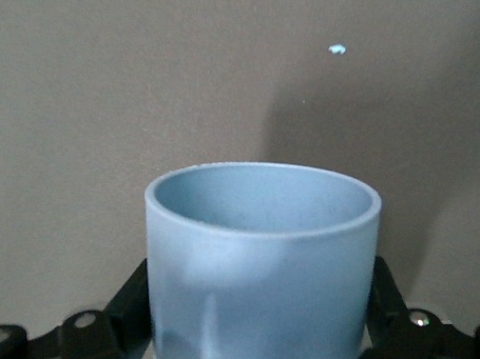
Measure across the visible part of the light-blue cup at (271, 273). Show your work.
Actual size ≈ 6.4 cm
Edges: (149, 273), (370, 273)
Size in the image = 370 − 149 = 221 px
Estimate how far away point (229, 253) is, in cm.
10.0
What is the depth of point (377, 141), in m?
0.196
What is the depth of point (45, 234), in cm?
22.5
